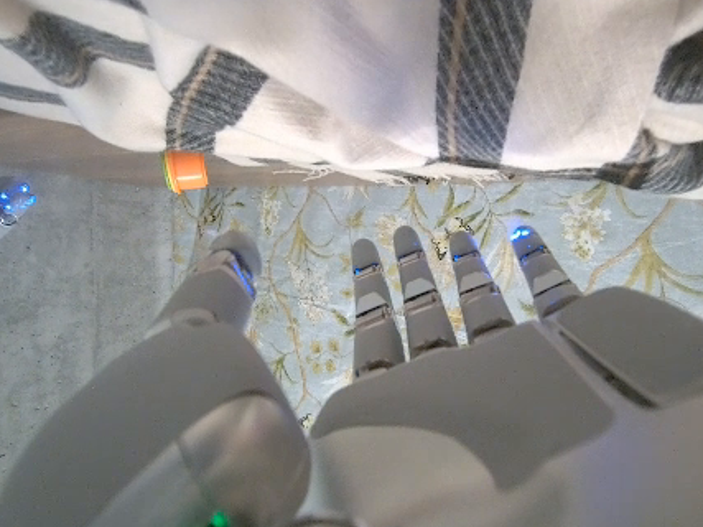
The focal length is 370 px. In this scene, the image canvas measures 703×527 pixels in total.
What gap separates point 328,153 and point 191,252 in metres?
0.931

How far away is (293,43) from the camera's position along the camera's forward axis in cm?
14.7

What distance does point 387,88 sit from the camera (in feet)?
0.574

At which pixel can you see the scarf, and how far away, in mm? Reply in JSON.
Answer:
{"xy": [450, 61], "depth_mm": 161}

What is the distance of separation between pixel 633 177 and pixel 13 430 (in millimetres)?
1168

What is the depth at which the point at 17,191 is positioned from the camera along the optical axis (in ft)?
1.278

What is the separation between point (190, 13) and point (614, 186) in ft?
2.075

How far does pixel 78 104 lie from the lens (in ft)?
0.814

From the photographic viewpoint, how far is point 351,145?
237 mm

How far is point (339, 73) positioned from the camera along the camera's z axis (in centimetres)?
16.2

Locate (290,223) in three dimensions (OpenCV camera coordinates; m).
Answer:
(-0.137, -0.087, 0.884)

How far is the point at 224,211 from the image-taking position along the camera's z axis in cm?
99.7

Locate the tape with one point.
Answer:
(186, 170)

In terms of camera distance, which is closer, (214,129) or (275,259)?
(214,129)

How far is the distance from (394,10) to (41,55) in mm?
175

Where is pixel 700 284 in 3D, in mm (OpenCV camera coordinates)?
(526, 28, 493)

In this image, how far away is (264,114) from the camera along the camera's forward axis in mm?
218

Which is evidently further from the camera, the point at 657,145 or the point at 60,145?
the point at 60,145

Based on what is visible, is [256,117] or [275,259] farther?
[275,259]
